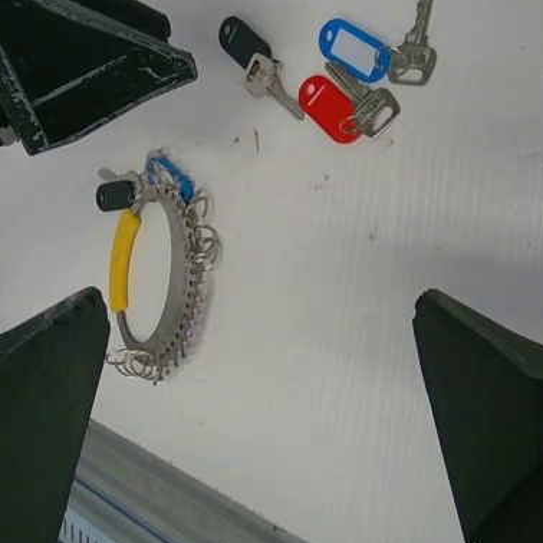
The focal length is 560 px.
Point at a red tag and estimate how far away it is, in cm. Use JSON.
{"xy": [323, 101], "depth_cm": 31.3}
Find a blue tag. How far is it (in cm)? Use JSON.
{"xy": [157, 158], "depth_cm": 39.8}
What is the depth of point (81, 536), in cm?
47.7
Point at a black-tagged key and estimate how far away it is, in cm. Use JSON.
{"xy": [240, 40], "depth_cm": 35.1}
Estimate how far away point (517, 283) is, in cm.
25.4
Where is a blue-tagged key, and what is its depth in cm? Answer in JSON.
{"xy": [345, 43], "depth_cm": 30.5}
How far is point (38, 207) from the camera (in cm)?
50.6
